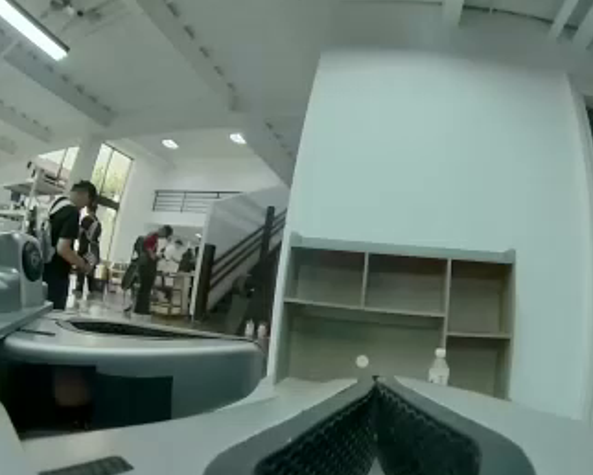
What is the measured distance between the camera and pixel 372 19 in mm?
1485

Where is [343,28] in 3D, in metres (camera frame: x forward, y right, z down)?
(1.532, 0.223, -1.332)

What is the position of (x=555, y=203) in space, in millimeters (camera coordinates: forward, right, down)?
(896, 1143, -169)

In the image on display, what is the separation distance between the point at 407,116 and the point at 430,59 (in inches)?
17.43

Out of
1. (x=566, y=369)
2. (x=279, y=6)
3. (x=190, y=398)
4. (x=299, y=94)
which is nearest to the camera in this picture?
(x=190, y=398)

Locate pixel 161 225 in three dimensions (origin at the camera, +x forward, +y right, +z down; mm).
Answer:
(4711, -2271, -201)

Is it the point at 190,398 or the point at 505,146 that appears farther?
the point at 505,146

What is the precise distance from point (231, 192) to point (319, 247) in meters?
3.585

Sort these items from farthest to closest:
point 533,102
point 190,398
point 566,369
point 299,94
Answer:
point 299,94, point 533,102, point 566,369, point 190,398

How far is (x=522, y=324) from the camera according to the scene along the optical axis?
2.802 ft

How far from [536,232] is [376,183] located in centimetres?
76.3

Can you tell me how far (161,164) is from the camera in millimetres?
4941

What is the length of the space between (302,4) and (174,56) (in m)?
1.387

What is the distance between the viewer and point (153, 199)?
189.66 inches

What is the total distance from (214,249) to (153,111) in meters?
2.238

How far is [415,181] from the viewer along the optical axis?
1139 mm

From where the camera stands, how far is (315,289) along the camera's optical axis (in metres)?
1.168

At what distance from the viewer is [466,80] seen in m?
1.174

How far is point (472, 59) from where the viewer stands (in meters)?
1.197

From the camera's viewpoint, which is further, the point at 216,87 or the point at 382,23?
the point at 216,87

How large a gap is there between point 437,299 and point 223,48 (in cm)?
258.9

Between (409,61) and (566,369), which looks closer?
(566,369)

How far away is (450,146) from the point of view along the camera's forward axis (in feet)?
3.676
